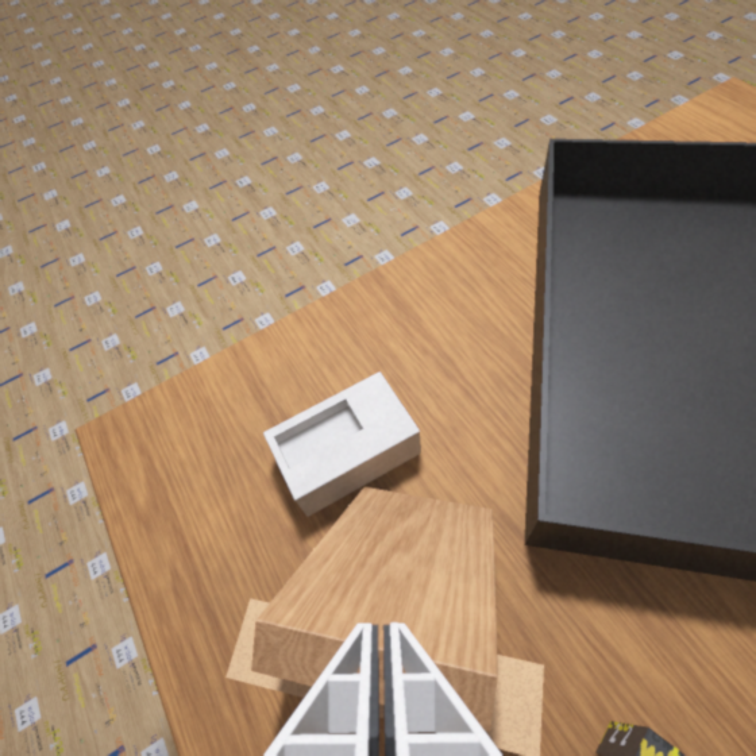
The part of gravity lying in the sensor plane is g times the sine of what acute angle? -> About 32°
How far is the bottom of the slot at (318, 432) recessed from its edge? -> About 1 centimeter
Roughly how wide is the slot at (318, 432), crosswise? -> About 3 centimeters
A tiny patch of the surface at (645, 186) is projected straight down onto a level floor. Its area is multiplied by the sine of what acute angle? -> About 0°
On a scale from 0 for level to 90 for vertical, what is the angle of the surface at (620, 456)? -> About 0°
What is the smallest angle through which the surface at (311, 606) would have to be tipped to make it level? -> About 54°
